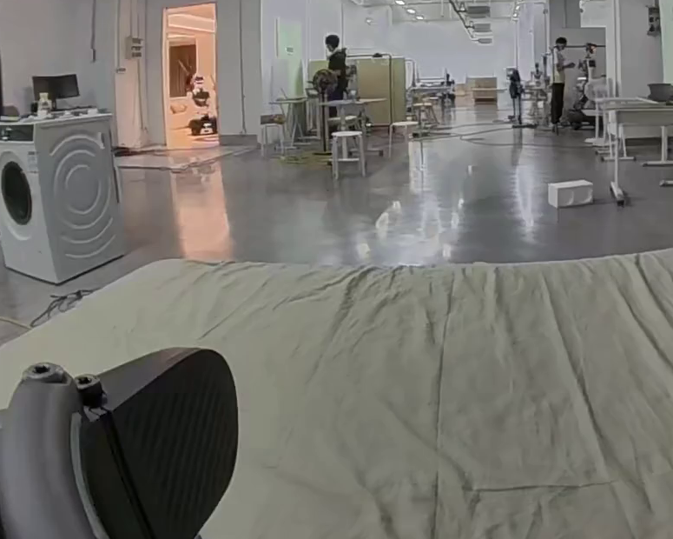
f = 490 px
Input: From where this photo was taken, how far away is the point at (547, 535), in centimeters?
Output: 47.4 centimeters from the camera.
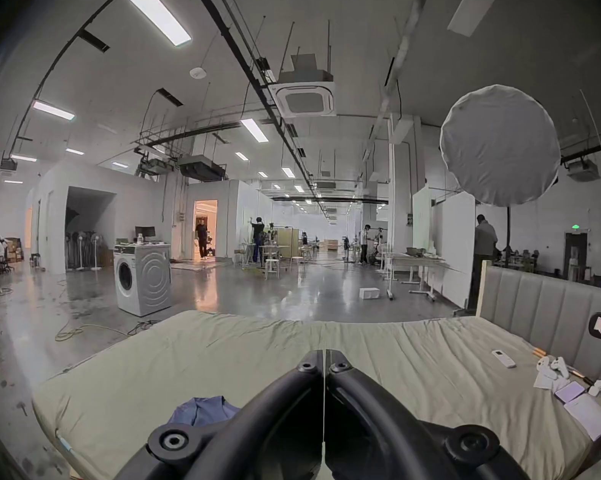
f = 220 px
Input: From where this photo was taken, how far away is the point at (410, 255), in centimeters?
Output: 365.4 centimeters from the camera.
